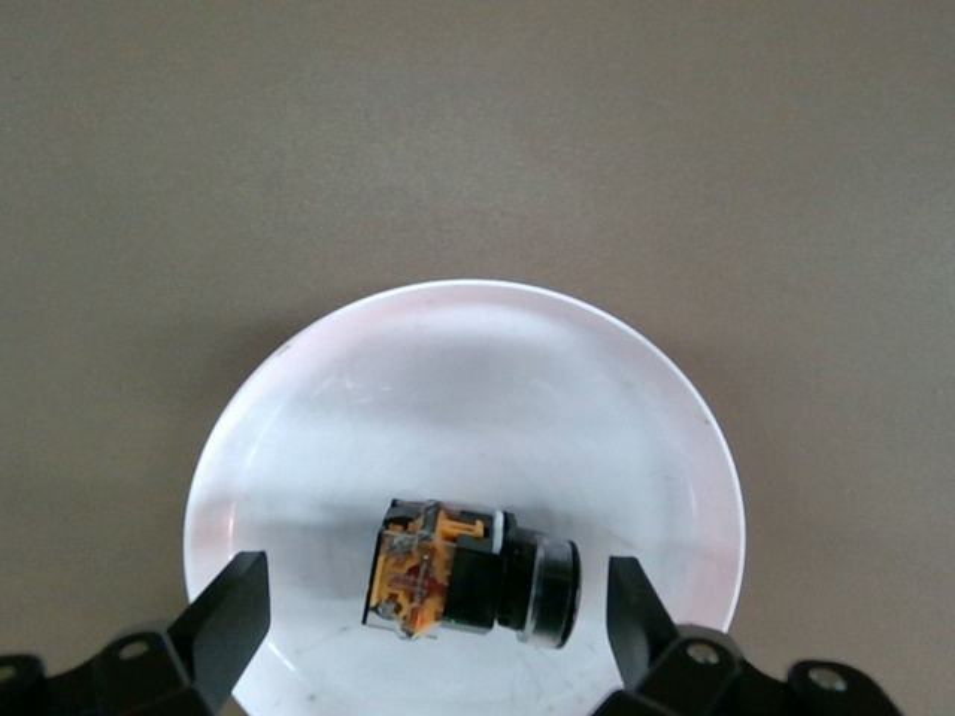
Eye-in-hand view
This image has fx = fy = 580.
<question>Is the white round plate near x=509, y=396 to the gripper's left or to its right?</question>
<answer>right</answer>
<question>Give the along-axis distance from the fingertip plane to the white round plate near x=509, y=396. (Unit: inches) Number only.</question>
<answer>1.6</answer>
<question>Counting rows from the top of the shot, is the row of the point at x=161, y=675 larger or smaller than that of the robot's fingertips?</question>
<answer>larger</answer>
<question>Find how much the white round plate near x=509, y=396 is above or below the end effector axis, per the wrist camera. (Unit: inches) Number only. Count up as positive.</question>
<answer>1.7</answer>
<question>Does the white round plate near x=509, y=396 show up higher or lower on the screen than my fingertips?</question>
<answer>higher</answer>
